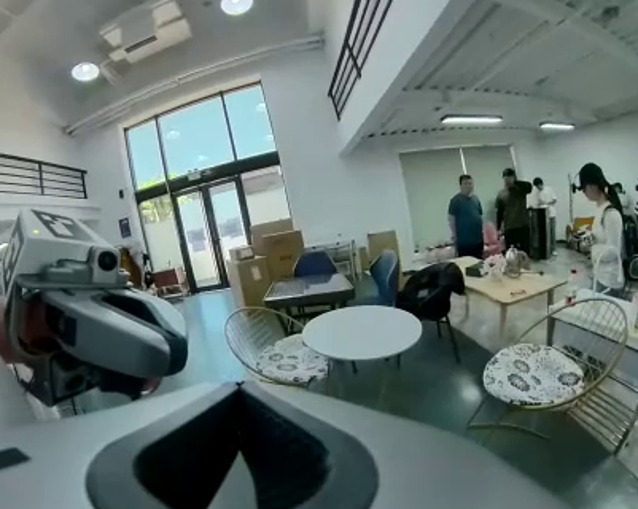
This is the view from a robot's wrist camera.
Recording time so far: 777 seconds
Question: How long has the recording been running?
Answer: The recording has been running for 777 seconds.

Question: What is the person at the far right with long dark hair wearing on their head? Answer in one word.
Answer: Cap

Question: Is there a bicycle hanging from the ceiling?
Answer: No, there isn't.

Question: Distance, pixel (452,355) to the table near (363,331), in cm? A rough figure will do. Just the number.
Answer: 125

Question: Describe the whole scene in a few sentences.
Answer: This is a bright, high-ceilinged room with tall windows, glass doors and black railings on an upper level. Several tables and chairs stand on the floor, with cardboard boxes behind them, and a few people are on the right side. Parts of grey and black gripper equipment show in the foreground.

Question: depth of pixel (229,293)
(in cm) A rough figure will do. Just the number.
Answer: 480

